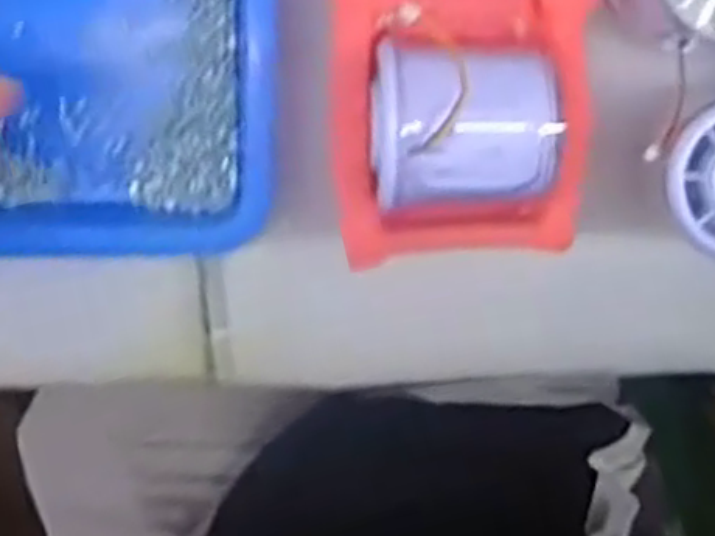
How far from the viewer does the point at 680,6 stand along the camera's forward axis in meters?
0.33

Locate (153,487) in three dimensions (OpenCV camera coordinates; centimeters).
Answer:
(-10.4, 11.3, 59.6)

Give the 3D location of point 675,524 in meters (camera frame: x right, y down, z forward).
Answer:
(0.353, 0.278, 1.153)

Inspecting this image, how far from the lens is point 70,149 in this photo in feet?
1.29

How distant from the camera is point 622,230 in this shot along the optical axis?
432 mm

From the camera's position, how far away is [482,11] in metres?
0.37

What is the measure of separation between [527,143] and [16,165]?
0.610ft

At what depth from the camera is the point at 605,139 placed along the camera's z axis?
42.7 centimetres

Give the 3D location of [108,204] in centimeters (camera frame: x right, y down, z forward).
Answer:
(-8.8, -2.5, 39.4)

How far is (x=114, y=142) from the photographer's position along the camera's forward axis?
15.45 inches

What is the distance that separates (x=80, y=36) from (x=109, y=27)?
1.1 centimetres

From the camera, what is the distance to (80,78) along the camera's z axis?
38.9 cm

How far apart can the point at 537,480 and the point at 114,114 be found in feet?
1.09

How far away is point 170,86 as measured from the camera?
1.275ft

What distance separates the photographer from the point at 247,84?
1.227 ft
